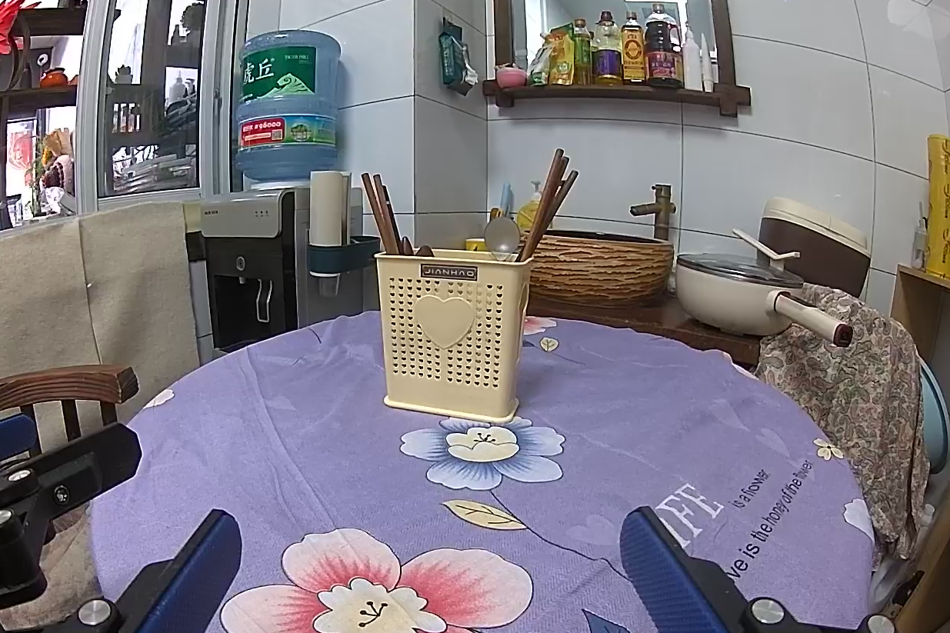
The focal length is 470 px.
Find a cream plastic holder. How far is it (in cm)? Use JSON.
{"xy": [452, 307], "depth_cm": 42.5}
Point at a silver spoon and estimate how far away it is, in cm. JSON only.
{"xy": [504, 238], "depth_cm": 44.9}
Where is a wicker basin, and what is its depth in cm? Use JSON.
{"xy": [589, 268], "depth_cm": 89.1}
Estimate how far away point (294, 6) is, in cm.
106.9
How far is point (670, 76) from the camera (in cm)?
89.4
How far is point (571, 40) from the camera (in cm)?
101.7
